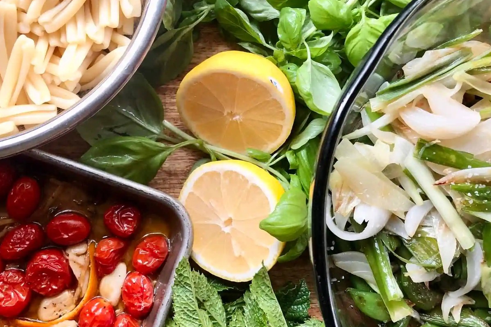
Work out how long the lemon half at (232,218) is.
roughly 0.068 m

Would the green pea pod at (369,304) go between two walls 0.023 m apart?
yes

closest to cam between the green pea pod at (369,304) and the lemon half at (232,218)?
the green pea pod

